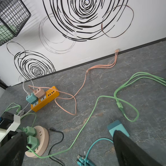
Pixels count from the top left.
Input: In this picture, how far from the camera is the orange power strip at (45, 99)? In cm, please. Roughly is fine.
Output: 44
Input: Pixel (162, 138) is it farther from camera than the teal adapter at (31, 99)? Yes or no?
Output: No.
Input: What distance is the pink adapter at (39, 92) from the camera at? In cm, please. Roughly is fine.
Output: 43
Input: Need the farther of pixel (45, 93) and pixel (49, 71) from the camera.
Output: pixel (49, 71)
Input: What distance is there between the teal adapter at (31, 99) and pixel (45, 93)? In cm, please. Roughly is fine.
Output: 7
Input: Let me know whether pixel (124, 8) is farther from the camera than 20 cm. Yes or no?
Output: Yes.
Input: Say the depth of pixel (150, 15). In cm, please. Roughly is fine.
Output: 40
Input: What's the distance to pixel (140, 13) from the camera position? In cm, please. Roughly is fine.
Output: 39
